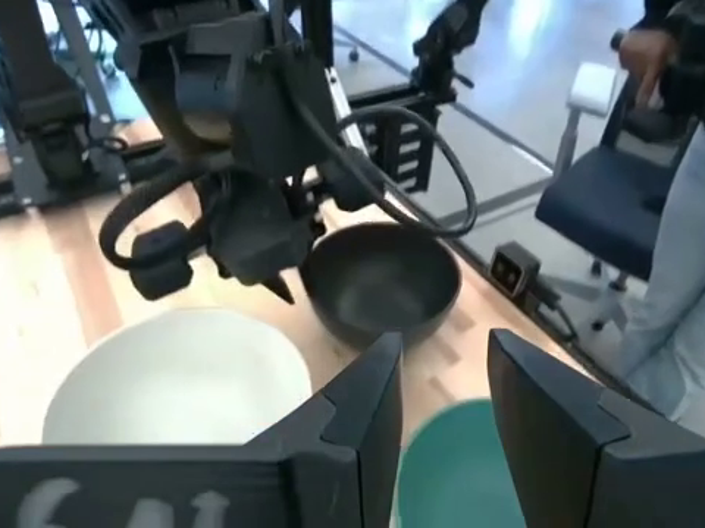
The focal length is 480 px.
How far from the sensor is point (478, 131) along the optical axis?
264.8cm

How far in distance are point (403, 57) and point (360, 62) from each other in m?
0.338

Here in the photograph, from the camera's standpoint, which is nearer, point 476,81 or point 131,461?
point 131,461

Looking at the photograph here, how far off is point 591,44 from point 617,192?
3.203 m

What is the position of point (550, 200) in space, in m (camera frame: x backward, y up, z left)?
(-1.206, 0.168, -0.520)

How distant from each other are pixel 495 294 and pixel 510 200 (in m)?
1.750

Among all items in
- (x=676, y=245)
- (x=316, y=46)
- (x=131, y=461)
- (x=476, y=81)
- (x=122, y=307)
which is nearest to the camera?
(x=131, y=461)

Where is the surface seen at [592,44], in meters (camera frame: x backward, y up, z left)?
(-3.688, 1.789, -1.954)

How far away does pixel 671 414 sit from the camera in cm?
103.1

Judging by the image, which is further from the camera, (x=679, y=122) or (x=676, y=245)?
(x=676, y=245)

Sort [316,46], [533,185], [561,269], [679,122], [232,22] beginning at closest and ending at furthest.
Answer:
1. [232,22]
2. [679,122]
3. [316,46]
4. [561,269]
5. [533,185]

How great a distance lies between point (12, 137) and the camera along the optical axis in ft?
2.354

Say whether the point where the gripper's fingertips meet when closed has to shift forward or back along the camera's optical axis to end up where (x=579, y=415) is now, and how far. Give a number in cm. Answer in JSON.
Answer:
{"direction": "back", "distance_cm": 4.5}

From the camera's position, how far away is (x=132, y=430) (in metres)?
0.344

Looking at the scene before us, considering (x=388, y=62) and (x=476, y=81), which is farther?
(x=388, y=62)

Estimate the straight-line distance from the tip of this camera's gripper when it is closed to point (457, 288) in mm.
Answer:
336

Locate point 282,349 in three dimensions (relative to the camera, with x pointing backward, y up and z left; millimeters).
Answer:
(-337, -60, 48)

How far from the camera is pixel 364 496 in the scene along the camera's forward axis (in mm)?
60

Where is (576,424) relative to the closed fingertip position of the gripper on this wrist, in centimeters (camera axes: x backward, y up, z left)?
(4.7, -0.1, -0.9)

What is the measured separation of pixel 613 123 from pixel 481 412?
4.242 feet

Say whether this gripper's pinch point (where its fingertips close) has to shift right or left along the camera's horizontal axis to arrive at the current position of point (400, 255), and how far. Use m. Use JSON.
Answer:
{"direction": "right", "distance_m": 0.032}

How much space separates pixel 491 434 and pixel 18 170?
67.4 centimetres

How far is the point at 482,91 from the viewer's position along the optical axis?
300.6 centimetres

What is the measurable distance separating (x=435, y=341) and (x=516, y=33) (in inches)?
162.85

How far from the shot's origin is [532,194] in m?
2.183

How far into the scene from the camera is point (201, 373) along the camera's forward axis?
360 millimetres

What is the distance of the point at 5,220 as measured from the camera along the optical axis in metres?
0.633
